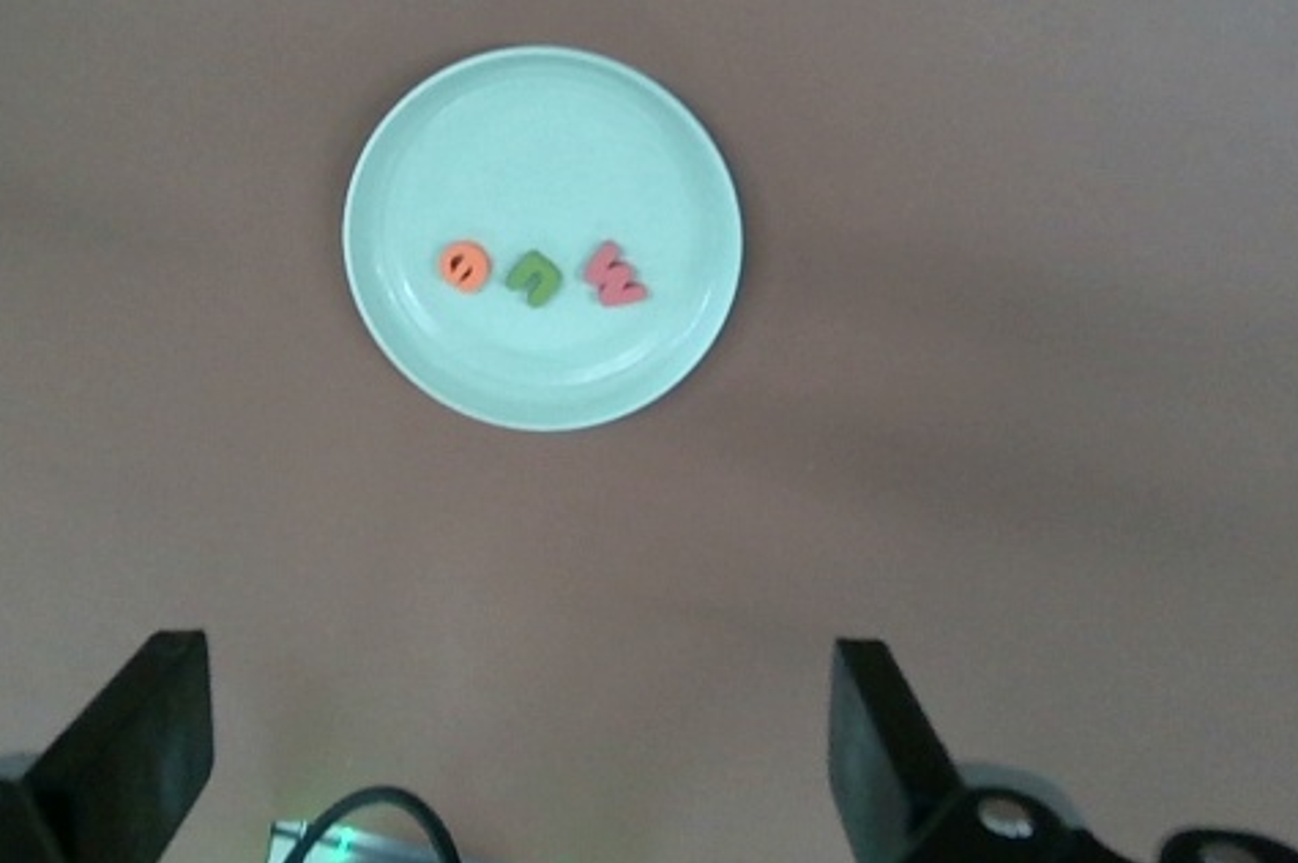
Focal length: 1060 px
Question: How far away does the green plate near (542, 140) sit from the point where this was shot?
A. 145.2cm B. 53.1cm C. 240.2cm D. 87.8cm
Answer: B

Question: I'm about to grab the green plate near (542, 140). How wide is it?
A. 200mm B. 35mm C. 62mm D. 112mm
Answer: A

